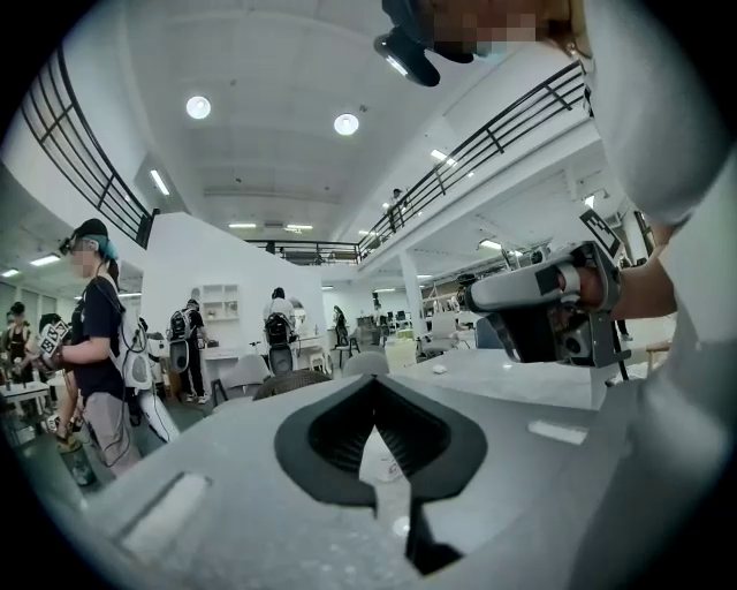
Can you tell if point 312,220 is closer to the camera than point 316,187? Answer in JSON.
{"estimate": false}
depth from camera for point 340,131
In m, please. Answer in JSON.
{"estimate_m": 2.86}
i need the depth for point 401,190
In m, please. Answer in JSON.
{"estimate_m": 6.13}
